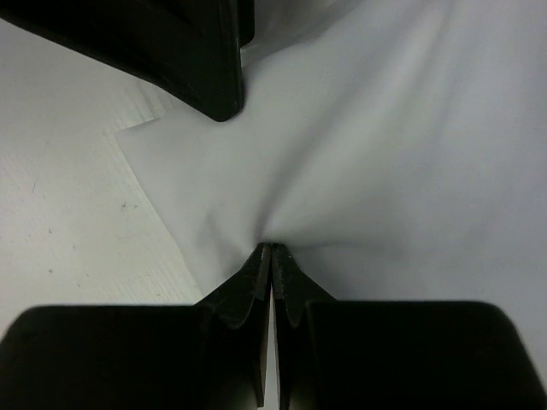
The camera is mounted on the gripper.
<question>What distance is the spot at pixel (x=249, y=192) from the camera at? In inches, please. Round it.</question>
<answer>6 in.</answer>
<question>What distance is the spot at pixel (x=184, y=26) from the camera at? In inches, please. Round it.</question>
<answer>4 in.</answer>
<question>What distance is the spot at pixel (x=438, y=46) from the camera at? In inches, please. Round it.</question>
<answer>5 in.</answer>
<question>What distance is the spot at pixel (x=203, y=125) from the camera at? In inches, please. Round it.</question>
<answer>6 in.</answer>
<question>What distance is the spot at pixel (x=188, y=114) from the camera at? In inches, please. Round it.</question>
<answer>6 in.</answer>
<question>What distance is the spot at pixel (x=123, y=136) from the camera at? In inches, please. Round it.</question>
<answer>7 in.</answer>
